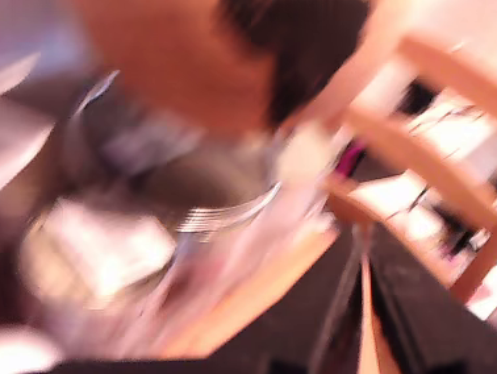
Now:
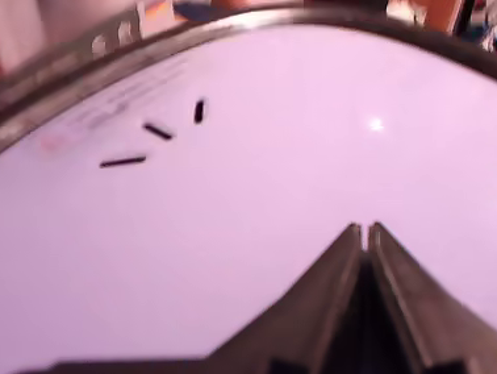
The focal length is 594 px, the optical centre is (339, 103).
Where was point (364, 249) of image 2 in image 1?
on the gripper
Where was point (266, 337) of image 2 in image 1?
on the gripper
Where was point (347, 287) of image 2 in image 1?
on the gripper
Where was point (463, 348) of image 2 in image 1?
on the gripper
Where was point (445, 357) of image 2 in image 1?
on the gripper
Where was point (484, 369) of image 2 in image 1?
on the gripper
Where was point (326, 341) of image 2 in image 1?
on the gripper
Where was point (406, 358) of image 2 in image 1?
on the gripper
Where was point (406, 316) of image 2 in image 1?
on the gripper
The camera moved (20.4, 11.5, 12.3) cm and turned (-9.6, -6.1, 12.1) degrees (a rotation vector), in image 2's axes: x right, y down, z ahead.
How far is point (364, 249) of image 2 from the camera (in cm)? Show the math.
Same point in image 1: it moves with the camera, so can't triangulate
Depth by eye ≈ 11.8 cm
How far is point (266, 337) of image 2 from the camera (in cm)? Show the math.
Same point in image 1: it moves with the camera, so can't triangulate
Depth by eye ≈ 8.5 cm
